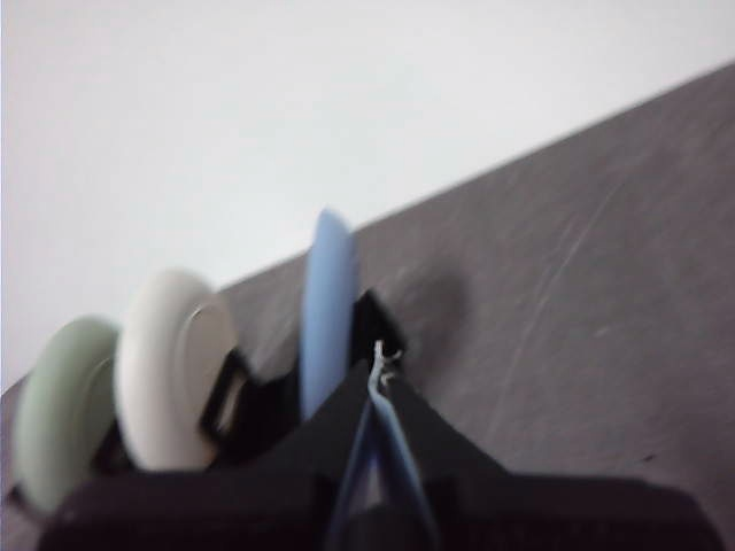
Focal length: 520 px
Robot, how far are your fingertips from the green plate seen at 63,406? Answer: approx. 43.0 centimetres
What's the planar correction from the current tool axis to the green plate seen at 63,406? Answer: left by 27.2 centimetres and down by 20.0 centimetres
